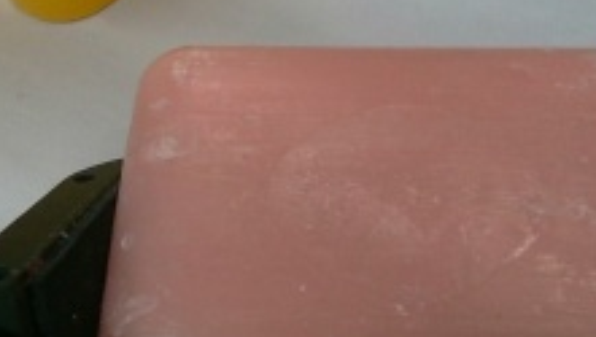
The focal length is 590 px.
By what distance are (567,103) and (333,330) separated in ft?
0.138

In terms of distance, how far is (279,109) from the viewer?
0.249ft

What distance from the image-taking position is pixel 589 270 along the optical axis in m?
0.063

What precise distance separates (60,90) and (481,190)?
0.088 m

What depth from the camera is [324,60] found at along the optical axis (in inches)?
3.12

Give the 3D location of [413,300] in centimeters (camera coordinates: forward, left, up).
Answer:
(6.3, -1.3, -1.4)

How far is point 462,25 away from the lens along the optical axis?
12.1 cm

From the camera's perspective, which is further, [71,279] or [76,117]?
[76,117]

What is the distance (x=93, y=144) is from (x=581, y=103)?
0.086 meters

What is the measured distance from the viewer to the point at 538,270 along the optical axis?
64 mm

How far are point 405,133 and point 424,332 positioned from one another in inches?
0.97

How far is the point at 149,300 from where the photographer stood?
0.066 metres

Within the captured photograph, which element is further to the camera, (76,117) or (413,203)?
(76,117)

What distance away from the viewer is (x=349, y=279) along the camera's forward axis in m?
0.065

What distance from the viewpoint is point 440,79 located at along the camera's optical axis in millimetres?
77

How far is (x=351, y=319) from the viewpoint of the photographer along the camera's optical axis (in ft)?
0.207

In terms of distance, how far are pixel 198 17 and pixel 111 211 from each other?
0.197ft

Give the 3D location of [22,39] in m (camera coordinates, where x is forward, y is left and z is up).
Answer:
(0.126, 0.057, 0.027)

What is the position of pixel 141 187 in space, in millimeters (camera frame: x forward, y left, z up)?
(73, 19, -2)
